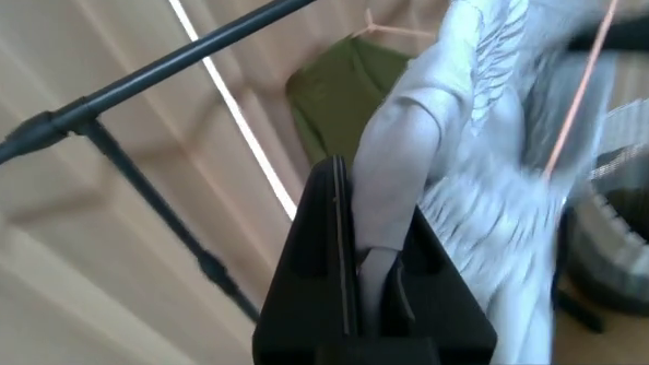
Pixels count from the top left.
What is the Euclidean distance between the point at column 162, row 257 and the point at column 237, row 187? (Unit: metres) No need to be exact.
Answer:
0.23 metres
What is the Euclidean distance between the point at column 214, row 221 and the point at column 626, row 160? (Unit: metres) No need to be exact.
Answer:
1.25 metres
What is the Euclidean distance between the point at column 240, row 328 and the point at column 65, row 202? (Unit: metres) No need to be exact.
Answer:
0.57 metres
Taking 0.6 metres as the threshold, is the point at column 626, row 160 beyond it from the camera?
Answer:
yep
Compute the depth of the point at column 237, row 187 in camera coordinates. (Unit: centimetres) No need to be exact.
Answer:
It's about 74 centimetres away.
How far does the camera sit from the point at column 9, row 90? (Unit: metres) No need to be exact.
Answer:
0.50 metres or so.
